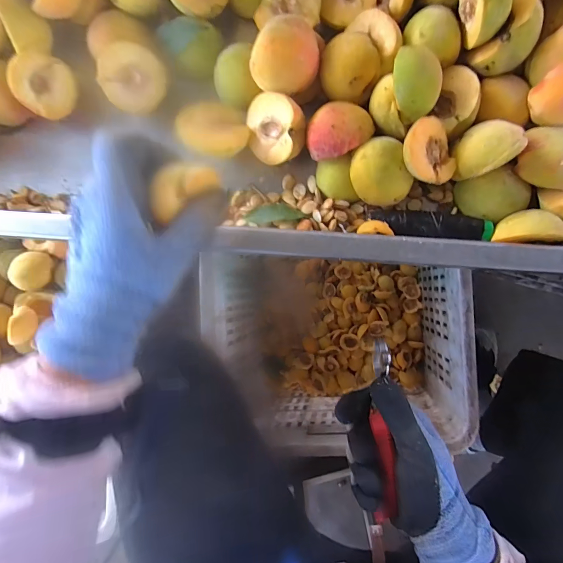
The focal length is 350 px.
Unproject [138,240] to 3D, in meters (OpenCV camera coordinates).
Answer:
(-0.083, -0.024, 0.218)

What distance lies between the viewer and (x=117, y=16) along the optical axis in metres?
0.359

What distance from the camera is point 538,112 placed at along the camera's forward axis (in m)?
0.274

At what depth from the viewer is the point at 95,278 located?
0.220 m

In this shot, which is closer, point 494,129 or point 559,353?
point 494,129

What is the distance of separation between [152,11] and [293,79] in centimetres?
17.5

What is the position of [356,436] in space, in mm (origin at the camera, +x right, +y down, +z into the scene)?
(64, 130, 289)

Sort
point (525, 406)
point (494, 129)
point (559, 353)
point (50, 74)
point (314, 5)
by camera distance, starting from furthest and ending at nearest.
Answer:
point (559, 353), point (525, 406), point (50, 74), point (314, 5), point (494, 129)

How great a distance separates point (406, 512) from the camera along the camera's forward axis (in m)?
0.262

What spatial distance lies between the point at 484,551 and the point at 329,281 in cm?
50.8

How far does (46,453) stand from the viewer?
0.733ft

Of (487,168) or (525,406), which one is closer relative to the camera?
(487,168)

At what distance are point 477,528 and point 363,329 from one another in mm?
420

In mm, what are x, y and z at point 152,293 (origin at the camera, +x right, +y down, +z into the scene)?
(-79, 7, 227)

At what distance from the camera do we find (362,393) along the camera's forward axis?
29.8 centimetres

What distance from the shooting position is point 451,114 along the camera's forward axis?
0.946 feet

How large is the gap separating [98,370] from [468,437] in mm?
434

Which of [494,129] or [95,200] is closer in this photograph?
[95,200]

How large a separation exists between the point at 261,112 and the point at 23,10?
0.244 metres

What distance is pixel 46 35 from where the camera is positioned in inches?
14.60

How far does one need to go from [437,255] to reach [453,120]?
0.120 metres

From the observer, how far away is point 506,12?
10.25 inches

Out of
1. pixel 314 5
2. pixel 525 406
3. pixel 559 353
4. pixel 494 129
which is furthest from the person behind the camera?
pixel 559 353
